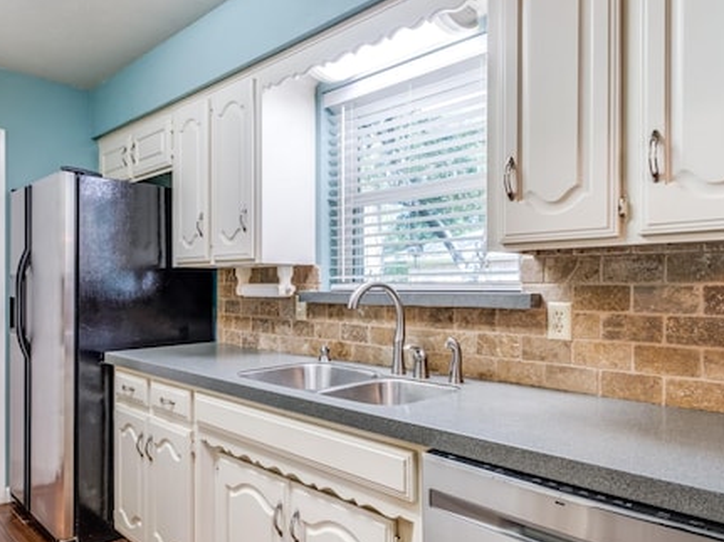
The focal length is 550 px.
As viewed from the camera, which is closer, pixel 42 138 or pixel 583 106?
pixel 583 106

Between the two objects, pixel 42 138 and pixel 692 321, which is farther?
pixel 42 138

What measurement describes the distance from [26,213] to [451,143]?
2029 millimetres

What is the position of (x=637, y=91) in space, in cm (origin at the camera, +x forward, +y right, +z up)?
(128, 59, 39)

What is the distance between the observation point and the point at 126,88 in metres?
2.97

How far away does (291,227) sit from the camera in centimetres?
234

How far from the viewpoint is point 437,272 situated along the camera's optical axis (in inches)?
82.7

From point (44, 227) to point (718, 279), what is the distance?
8.25ft

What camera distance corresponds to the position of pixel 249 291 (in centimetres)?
245

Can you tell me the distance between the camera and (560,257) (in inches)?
66.0

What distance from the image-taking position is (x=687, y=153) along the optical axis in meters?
1.20

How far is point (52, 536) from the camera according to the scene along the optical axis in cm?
231

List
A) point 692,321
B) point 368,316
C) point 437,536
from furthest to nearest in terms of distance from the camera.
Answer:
point 368,316
point 692,321
point 437,536

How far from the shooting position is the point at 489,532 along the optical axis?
3.68ft

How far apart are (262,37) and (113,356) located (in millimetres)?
1495

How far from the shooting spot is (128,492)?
2279 millimetres

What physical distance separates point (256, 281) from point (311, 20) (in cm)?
121

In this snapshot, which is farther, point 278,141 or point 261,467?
point 278,141

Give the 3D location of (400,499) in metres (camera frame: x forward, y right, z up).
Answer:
(1.30, 0.09, -0.54)

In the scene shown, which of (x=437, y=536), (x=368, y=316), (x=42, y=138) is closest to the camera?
(x=437, y=536)

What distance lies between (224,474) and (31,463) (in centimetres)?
136

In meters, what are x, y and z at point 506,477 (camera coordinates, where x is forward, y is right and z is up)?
(1.10, 0.28, -0.41)

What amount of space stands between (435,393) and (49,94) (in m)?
2.84
